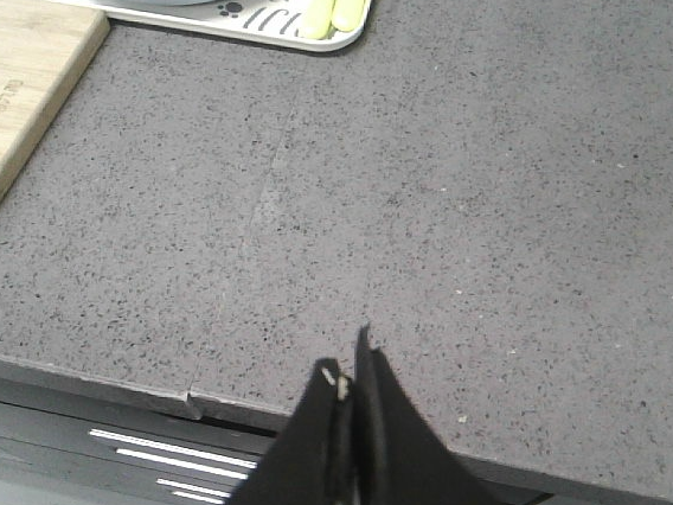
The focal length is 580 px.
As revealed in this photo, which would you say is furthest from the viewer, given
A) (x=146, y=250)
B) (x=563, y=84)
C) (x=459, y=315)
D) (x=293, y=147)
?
(x=563, y=84)

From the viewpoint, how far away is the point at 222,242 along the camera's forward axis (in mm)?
352

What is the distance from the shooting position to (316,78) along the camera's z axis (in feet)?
1.39

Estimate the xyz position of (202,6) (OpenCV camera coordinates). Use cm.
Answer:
(-10.6, -19.4, 46.1)

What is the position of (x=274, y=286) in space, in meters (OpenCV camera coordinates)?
(-0.036, 0.019, 0.336)

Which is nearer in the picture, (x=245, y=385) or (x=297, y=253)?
(x=245, y=385)

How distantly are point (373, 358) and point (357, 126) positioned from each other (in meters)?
0.31

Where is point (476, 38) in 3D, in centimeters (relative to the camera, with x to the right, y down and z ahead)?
(10.9, -16.5, 45.0)

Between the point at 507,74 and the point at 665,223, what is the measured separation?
153 millimetres

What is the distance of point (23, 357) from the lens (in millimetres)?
316

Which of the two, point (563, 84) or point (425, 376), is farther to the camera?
point (563, 84)

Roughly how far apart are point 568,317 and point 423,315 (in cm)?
8.1

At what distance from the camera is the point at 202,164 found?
1.255 feet

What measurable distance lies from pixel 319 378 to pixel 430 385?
0.711ft

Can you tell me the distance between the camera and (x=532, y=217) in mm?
363

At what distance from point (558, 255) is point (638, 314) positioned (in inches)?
2.09

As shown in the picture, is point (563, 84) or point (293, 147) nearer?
point (293, 147)

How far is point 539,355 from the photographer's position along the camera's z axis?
12.45 inches

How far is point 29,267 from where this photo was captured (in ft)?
1.13

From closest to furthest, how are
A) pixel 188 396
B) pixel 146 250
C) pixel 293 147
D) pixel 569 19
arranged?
1. pixel 188 396
2. pixel 146 250
3. pixel 293 147
4. pixel 569 19

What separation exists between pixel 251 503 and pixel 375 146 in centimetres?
34.0

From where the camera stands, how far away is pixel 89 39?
42.6 cm

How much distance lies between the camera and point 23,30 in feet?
1.41
